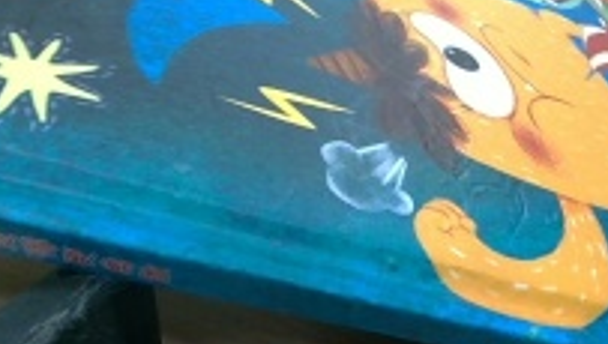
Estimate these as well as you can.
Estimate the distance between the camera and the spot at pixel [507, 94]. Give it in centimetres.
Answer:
From the viewpoint of this photo, the spot at pixel [507, 94] is 12.5 centimeters away.
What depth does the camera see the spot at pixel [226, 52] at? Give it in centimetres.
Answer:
The estimated depth of the spot at pixel [226, 52] from the camera is 10.7 centimeters.
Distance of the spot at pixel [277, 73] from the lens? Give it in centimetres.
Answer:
The spot at pixel [277, 73] is at a depth of 10.7 centimeters.
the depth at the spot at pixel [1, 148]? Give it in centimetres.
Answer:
The camera's distance to the spot at pixel [1, 148] comes out to 8.2 centimeters.
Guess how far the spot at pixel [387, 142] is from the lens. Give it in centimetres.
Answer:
The camera's distance to the spot at pixel [387, 142] comes out to 10.1 centimeters.
